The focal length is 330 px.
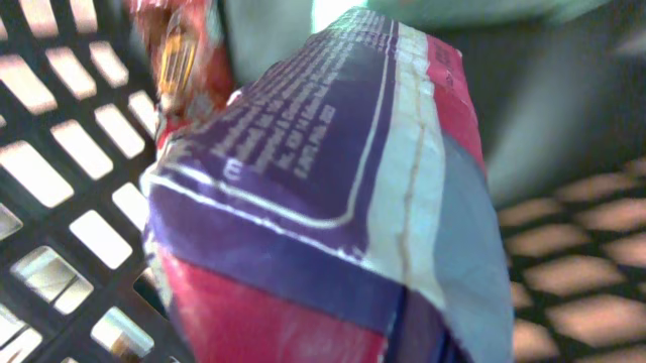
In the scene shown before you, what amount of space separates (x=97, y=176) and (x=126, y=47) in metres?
0.08

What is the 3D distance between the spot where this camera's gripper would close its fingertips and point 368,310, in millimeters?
47

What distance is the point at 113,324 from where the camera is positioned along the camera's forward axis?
132 mm

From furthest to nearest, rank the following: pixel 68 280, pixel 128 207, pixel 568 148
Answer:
pixel 568 148
pixel 128 207
pixel 68 280

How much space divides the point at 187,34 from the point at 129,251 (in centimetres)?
11.1

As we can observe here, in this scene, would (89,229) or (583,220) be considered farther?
(583,220)

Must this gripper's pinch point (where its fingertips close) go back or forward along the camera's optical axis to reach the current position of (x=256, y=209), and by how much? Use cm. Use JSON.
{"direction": "back", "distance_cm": 4.3}

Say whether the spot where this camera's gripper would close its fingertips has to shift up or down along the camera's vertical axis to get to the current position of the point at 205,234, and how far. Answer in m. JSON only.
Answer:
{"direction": "up", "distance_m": 0.025}

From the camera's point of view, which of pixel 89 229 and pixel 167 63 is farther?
pixel 167 63

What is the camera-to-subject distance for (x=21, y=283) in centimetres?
11.3

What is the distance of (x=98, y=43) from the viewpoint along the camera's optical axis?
167mm

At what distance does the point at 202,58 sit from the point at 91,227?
0.320 ft

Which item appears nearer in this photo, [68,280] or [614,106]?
[68,280]

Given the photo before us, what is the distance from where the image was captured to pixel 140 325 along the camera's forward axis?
14.0cm

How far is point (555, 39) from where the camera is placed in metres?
0.16

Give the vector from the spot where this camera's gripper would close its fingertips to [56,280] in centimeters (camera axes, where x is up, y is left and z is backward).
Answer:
(-0.3, 9.9, -2.6)

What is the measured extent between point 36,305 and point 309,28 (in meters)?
0.17

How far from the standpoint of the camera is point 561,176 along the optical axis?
18.8 centimetres

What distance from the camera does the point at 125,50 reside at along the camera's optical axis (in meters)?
0.18

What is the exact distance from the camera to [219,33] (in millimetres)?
176

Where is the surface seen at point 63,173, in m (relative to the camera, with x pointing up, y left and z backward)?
(0.003, 0.109, -0.135)

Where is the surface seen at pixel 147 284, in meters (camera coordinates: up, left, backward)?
(-0.047, 0.081, -0.149)

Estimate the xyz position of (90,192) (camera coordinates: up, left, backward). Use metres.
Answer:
(-0.004, 0.103, -0.142)

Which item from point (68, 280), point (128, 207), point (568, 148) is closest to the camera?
point (68, 280)

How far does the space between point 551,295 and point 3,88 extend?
0.803 ft

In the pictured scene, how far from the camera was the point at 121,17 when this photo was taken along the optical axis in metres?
0.17

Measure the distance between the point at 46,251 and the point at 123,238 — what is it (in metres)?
0.03
